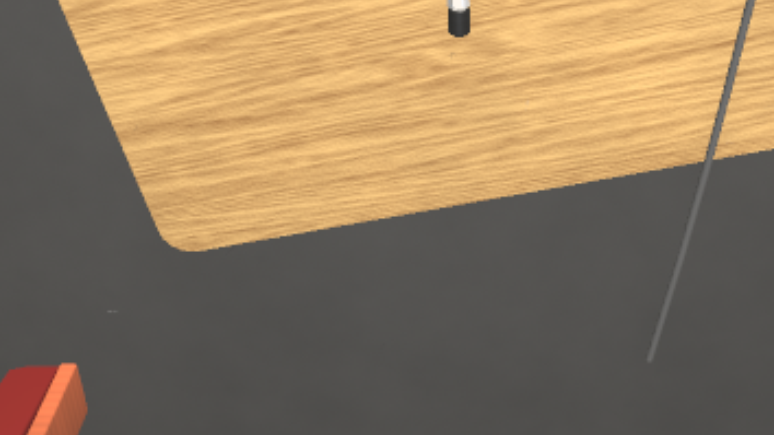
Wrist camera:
1. What lateral offset separates the spot at (195,123) from the gripper's fingertips? [mm]
left 117 millimetres
2. How far is it, along the gripper's heading, from the fingertips to the spot at (195,123)? [mm]
296 millimetres
